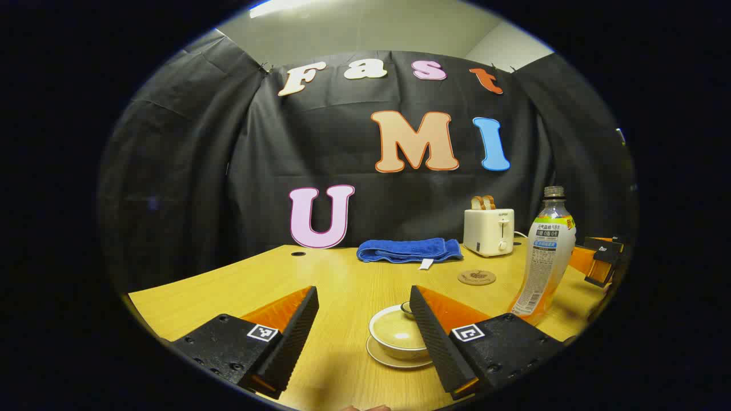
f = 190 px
Quick one: the point at (416, 102) or the point at (366, 334), which is farther out from the camera?
The point at (416, 102)
Along the viewing direction, how far away is the point at (322, 125), in inches? No need to be exact.
30 inches
Give me the depth of the point at (463, 137). Measure in inches. No need to be exact.
26 inches
